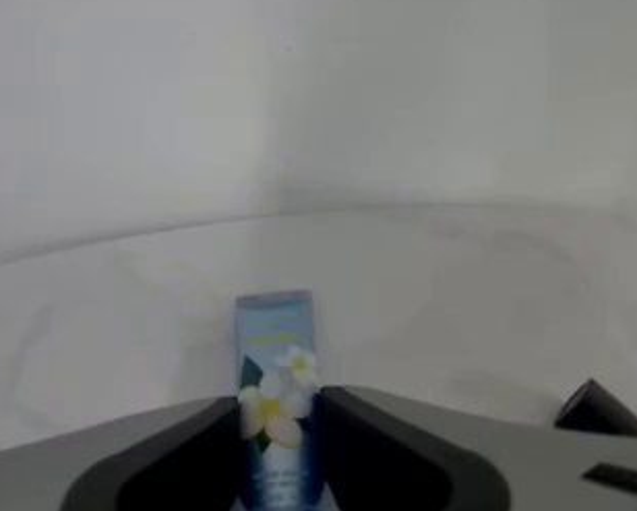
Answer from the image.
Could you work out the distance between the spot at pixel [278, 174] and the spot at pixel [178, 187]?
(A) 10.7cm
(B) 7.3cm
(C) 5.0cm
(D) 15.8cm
(B) 7.3cm

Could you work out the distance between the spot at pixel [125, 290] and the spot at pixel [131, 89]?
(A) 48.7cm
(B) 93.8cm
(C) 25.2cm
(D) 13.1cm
(D) 13.1cm

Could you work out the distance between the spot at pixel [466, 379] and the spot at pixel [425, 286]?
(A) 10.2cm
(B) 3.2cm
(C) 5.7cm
(C) 5.7cm

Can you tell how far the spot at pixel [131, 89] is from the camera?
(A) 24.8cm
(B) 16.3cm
(B) 16.3cm

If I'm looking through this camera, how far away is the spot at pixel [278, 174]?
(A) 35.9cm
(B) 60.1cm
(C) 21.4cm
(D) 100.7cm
(C) 21.4cm

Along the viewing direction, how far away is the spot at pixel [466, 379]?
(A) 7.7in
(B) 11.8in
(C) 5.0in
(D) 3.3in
(C) 5.0in

